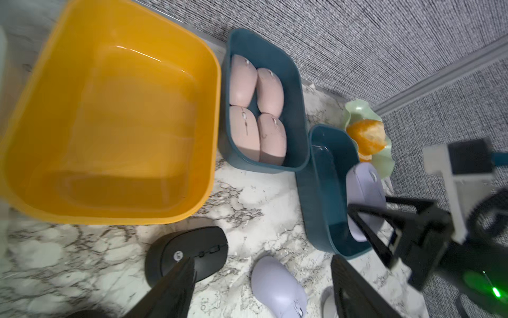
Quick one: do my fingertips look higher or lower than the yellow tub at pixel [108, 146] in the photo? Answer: lower
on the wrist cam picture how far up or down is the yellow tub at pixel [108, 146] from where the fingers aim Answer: 0.8 cm up
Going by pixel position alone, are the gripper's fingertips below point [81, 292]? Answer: no
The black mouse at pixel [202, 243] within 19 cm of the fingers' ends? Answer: yes
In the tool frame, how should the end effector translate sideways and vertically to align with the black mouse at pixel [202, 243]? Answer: 7.0 cm left, 9.3 cm down
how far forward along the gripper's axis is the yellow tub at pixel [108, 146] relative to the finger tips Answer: roughly 13.4 cm
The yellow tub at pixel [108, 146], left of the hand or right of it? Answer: left
